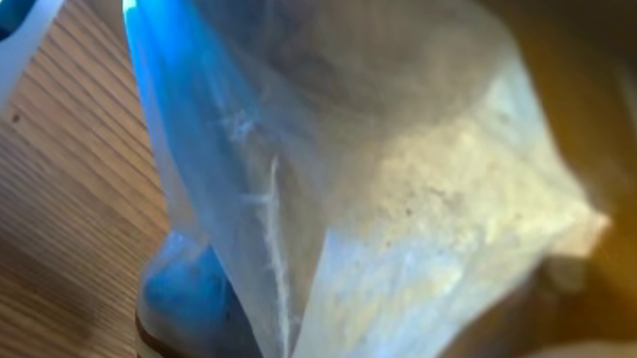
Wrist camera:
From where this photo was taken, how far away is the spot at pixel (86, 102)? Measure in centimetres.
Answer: 23.2 cm
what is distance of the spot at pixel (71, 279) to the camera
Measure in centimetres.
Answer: 21.0 cm
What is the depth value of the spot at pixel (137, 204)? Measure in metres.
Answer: 0.250 m
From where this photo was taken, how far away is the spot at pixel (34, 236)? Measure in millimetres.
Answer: 199 mm
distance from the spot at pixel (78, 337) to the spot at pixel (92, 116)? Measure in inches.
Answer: 3.5 in
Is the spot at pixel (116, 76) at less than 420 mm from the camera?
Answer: yep
